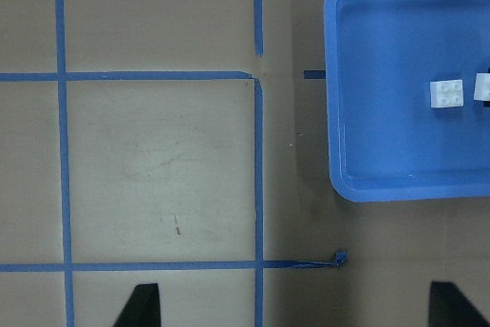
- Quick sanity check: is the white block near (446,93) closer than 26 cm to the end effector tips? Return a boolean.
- False
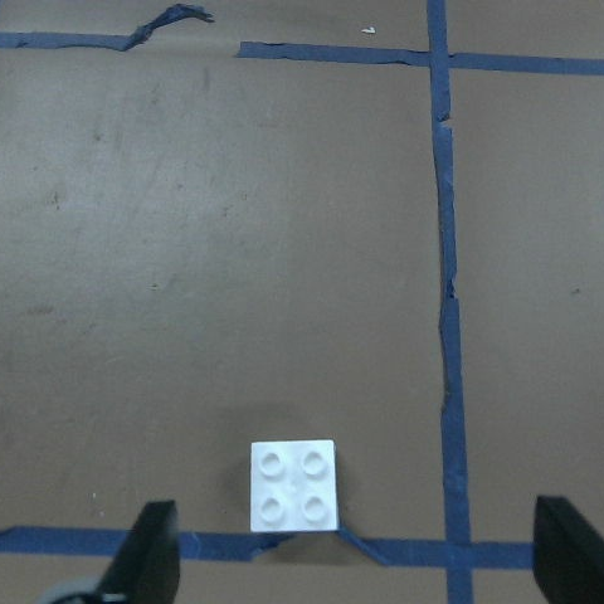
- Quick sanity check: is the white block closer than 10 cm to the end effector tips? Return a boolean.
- True
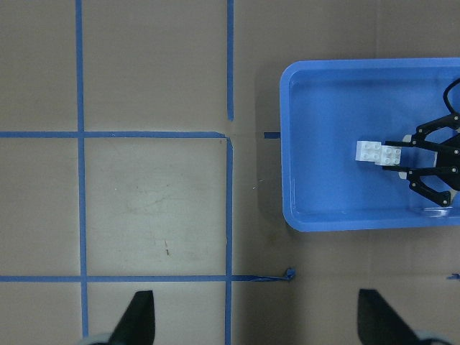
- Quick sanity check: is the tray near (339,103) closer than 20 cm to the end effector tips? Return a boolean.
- False
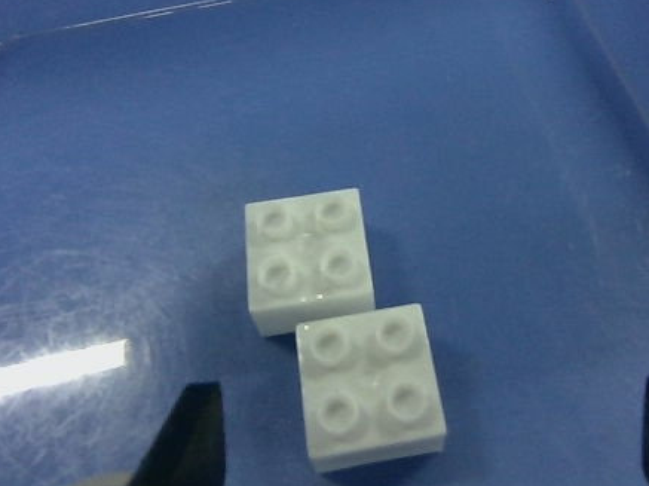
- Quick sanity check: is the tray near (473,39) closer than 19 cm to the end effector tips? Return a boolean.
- True
